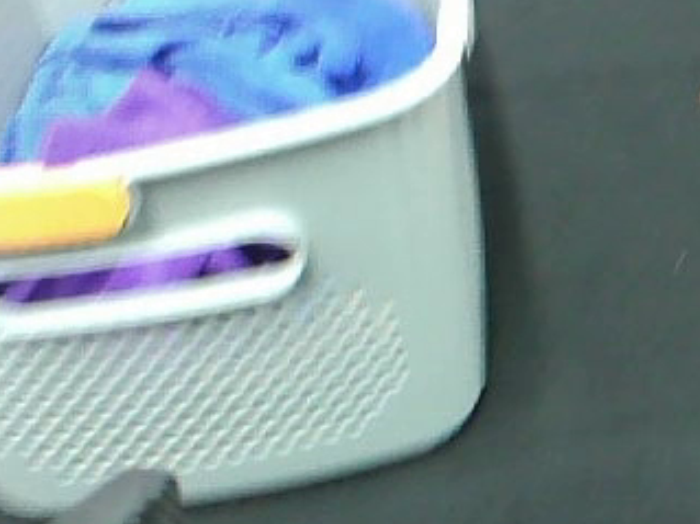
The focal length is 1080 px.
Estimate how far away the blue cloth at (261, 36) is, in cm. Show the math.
Real size ≈ 21.9 cm
Endpoints: (31, 80), (408, 9)
Apparent size = sqrt((408 - 31)^2 + (80 - 9)^2) = 384 px
Distance = focal length * real size / apparent size = 1080 * 21.9 / 384 = 61.6 cm
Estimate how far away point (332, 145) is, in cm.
36.7
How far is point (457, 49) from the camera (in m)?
0.394
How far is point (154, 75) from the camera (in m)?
0.586
